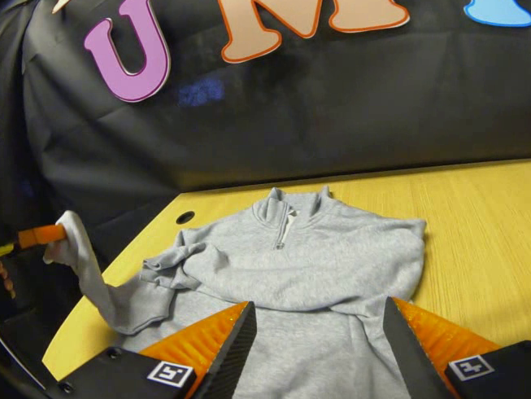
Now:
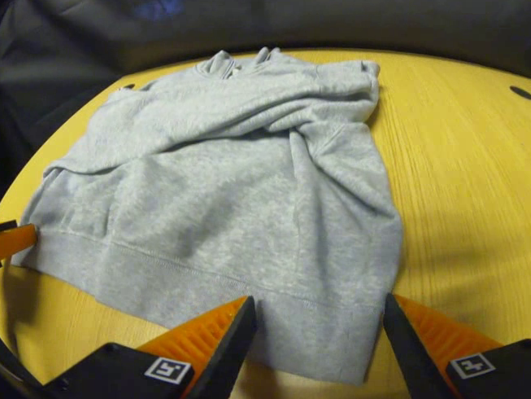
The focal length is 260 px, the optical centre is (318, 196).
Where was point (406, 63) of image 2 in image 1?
[449, 185]
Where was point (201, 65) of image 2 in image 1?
[257, 207]
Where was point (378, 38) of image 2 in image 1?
[420, 156]
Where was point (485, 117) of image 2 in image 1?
[522, 250]
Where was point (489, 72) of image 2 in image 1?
[529, 167]
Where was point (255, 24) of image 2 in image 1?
[302, 154]
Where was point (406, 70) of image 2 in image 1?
[450, 197]
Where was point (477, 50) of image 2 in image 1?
[514, 146]
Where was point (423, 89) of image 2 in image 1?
[466, 224]
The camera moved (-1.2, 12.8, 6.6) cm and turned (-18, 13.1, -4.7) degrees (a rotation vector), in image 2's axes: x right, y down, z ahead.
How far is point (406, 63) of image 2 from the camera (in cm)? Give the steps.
Match in image 1: (449, 185)
Lens distortion: too large to triangulate
Estimated depth: about 41.9 cm
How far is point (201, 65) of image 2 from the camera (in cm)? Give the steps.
Match in image 1: (257, 207)
Lens distortion: too large to triangulate
Estimated depth: about 37.8 cm
